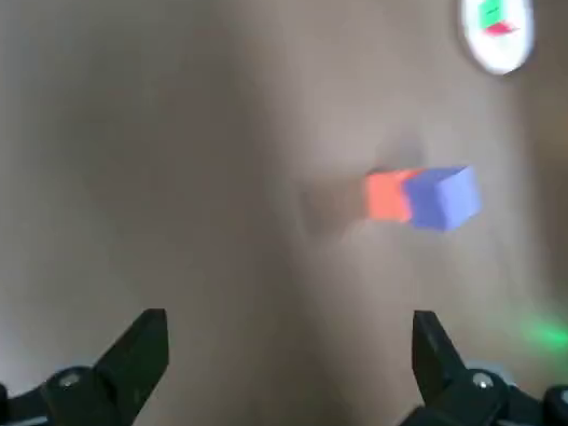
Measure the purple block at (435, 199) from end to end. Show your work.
Real size ≈ 8.5 cm
Edge pixels: (410, 205), (477, 191)
Size in the image = √((477 - 410)² + (205 - 191)²) = 68 px
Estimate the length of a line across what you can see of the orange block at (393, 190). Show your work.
Real size ≈ 6.3 cm
Edge pixels: (393, 172), (393, 220)
Size in the image = 220 - 172 = 48 px
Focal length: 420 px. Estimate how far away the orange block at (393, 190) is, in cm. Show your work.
Depth = focal length · real size / size in the image = 420 · 6.3 / 48 = 55.1 cm
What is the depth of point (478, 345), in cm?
71.2
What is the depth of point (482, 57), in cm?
69.9
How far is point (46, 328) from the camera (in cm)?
36.2
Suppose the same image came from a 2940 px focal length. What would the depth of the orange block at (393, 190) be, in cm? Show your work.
Depth = focal length · real size / size in the image = 2940 · 6.3 / 48 = 385.9 cm
